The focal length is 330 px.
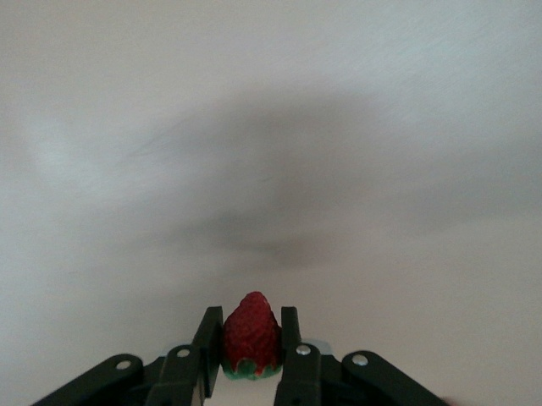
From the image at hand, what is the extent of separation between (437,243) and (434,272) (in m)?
0.026

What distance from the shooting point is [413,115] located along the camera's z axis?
22.9 centimetres

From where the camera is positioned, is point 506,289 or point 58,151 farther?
point 58,151

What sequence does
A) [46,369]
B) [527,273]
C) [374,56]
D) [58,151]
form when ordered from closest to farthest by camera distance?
[374,56]
[527,273]
[58,151]
[46,369]

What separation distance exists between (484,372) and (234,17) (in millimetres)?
356

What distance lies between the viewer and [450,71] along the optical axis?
21.6cm

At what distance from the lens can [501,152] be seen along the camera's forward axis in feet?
0.742

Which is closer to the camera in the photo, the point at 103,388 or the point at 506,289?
the point at 103,388

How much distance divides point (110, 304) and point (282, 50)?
29.8 centimetres

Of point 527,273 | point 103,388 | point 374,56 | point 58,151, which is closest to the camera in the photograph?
point 103,388

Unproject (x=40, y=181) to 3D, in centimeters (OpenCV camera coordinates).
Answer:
(-21.9, -2.2, 30.5)

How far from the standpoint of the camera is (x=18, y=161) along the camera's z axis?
0.302m

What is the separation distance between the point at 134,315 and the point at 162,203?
0.443 ft

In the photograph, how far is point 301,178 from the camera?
0.848ft

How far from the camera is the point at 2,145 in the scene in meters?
0.300

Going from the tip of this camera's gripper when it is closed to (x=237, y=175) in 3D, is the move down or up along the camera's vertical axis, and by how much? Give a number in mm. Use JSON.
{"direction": "up", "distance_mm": 83}

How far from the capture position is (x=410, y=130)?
0.763 feet

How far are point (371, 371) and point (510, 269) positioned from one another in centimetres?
21.3

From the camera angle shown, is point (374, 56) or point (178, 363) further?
point (374, 56)

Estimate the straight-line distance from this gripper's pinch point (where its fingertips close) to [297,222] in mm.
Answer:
120

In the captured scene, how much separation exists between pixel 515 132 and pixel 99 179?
32.9cm

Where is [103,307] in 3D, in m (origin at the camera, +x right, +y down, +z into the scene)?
(-0.178, 0.109, 0.342)

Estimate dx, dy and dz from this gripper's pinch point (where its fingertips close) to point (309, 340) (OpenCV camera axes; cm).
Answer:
(4.5, 6.7, 14.0)

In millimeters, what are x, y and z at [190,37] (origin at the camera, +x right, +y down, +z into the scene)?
(-61, -123, 240)

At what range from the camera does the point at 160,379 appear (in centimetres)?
9.9

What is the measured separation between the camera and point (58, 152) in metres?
0.291

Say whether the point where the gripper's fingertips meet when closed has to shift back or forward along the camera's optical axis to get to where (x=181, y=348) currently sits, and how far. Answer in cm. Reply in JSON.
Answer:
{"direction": "back", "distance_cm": 4.7}
